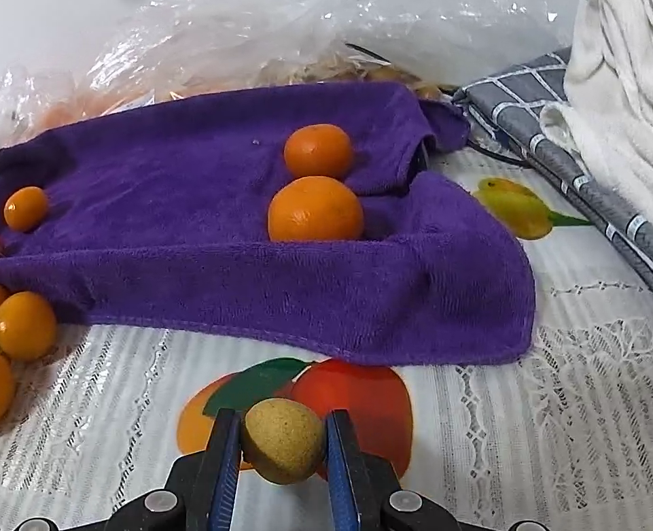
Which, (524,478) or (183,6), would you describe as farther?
(183,6)

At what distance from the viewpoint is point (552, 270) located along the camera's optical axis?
18.3cm

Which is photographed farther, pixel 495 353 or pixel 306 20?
pixel 306 20

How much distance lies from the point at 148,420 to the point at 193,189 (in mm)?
161

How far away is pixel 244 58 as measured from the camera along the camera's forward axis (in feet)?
1.061

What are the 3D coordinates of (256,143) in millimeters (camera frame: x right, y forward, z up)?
(-50, 298, 91)

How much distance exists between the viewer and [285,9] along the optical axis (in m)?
0.320

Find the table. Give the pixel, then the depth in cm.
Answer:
[579,396], 13.1 cm

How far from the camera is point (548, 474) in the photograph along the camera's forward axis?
111 millimetres

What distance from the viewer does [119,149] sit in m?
0.324

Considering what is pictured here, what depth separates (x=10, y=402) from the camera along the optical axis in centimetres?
13.8

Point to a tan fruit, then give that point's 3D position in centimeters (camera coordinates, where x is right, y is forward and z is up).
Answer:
[281, 440], at (-1.1, 10.1, -4.5)

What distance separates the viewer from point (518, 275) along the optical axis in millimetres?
147

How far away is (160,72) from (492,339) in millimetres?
355

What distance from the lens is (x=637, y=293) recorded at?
166 millimetres

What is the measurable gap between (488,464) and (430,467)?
0.065 ft

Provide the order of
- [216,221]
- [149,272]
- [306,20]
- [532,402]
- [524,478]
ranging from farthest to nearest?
1. [306,20]
2. [216,221]
3. [149,272]
4. [532,402]
5. [524,478]

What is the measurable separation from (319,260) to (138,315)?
0.286ft

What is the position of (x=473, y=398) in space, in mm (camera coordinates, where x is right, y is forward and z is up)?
(53, 136, -45)
